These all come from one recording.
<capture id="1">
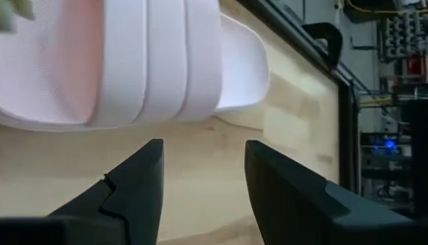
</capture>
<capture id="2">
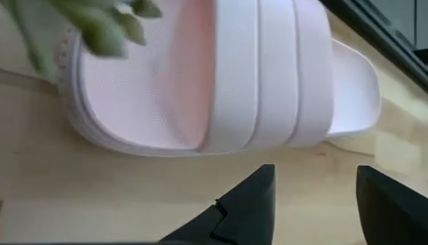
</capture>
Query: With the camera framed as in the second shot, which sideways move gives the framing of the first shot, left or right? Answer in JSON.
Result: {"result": "right"}
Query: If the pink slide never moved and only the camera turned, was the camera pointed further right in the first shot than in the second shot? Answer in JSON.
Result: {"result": "yes"}
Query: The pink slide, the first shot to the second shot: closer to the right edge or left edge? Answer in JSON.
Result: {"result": "right edge"}
